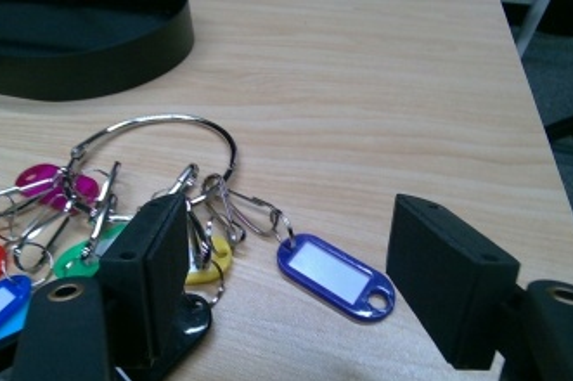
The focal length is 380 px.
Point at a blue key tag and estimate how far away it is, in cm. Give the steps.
Pixel: (340, 279)
Edges: (281, 246), (391, 309)
Size in the image = √((391 − 281)² + (309 − 246)²) = 127 px
Actual size ≈ 4.6 cm
Depth = focal length × actual size / size in the image = 380 × 4.6 / 127 = 13.8 cm
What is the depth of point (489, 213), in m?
0.165
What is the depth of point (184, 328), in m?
0.128
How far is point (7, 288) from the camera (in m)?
0.142
